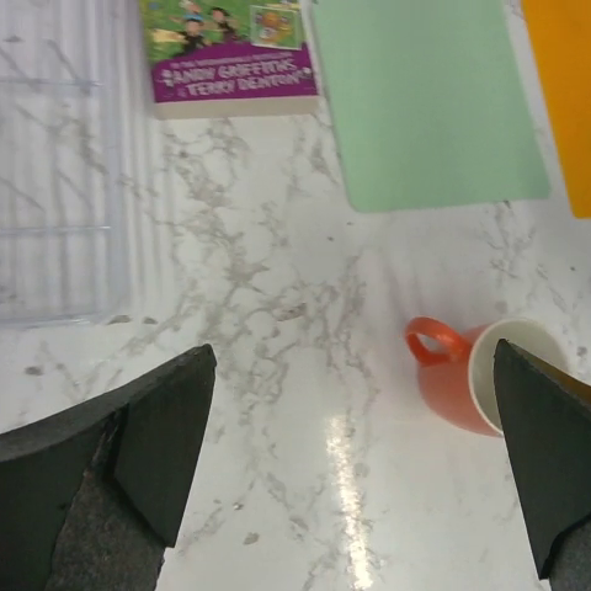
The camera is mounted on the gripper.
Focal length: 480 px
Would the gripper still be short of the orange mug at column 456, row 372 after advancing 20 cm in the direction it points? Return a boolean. False
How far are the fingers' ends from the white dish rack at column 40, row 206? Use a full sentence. Distance from the claw tips to the white dish rack at column 40, row 206 is estimated at 31.1 cm.
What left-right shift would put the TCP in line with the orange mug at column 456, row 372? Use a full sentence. With respect to the gripper tips, the lateral displacement of the orange mug at column 456, row 372 is 6.8 cm right.
